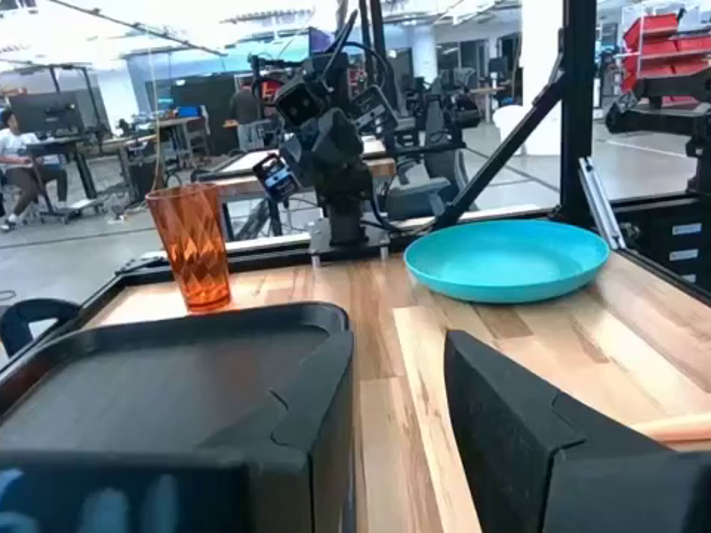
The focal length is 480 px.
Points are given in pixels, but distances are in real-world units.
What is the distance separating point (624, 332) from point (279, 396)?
46.7 centimetres

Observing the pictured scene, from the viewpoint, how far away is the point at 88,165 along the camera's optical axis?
211.11 inches

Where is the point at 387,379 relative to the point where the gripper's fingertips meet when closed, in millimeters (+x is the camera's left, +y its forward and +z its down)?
(-18, 325, 83)

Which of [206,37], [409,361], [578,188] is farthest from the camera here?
[206,37]

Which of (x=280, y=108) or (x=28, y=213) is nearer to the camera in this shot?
(x=280, y=108)

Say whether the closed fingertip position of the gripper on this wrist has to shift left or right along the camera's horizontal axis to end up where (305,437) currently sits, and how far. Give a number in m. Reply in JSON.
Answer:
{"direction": "left", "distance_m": 0.018}

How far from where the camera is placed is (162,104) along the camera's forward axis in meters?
4.956

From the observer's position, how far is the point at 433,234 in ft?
2.302

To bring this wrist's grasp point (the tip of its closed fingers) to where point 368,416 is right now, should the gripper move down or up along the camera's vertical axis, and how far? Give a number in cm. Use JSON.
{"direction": "down", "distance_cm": 10.2}

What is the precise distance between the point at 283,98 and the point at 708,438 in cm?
53.5

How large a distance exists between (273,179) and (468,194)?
0.308 metres

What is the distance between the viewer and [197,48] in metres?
4.734

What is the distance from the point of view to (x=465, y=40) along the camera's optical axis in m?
5.061

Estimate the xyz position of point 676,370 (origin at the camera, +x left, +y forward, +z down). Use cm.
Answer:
(-26.5, 38.9, 8.6)

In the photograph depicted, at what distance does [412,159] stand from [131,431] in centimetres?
182.0

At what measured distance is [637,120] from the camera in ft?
2.731

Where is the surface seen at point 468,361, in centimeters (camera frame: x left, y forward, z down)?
(-2.1, 8.7, 1.7)

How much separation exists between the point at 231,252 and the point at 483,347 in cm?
76.9

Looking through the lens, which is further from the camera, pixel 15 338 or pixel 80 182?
pixel 80 182

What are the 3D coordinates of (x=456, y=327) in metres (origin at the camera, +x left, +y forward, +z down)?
(-0.108, 0.506, 0.065)

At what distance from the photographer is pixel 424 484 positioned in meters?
0.309

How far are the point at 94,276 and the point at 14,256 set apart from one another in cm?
154.8

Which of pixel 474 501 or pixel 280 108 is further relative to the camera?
pixel 280 108

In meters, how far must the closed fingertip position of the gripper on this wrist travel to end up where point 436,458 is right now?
0.254

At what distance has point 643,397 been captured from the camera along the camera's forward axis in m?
0.362

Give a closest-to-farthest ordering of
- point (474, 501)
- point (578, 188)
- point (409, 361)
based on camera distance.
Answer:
1. point (474, 501)
2. point (409, 361)
3. point (578, 188)

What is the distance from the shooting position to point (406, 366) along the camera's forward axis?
45.1 centimetres
